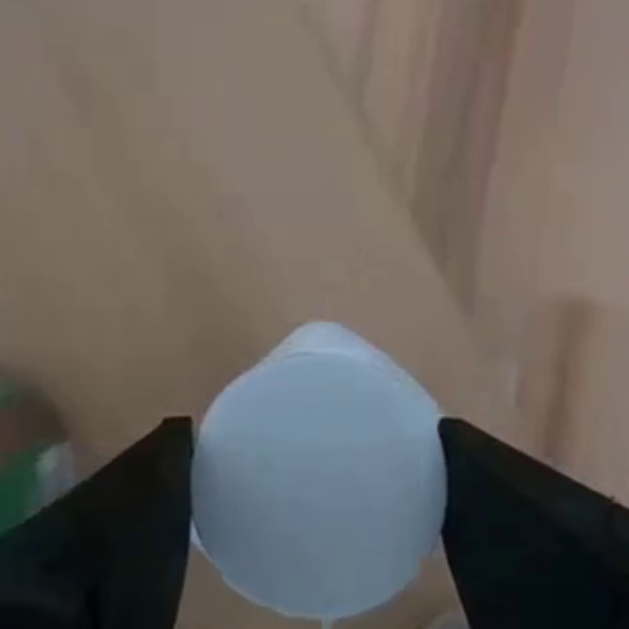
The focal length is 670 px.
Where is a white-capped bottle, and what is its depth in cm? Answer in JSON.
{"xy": [316, 469], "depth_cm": 9.8}
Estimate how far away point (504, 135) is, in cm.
22.9
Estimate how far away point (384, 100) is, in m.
0.226
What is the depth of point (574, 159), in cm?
23.1
